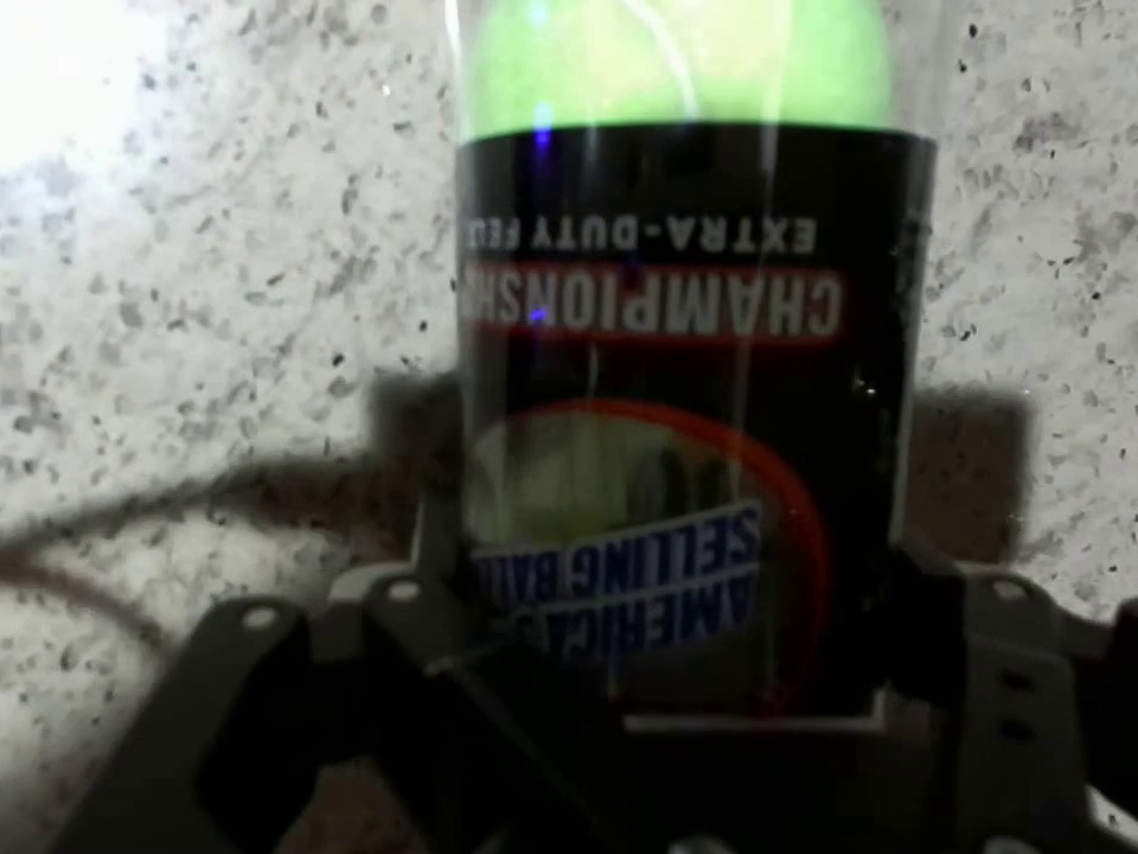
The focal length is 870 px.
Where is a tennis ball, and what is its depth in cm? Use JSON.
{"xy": [577, 63], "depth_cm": 11.3}
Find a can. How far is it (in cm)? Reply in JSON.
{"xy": [694, 173], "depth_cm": 11.1}
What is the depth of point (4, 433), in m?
0.16
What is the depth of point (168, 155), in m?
0.16
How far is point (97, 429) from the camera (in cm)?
16.5
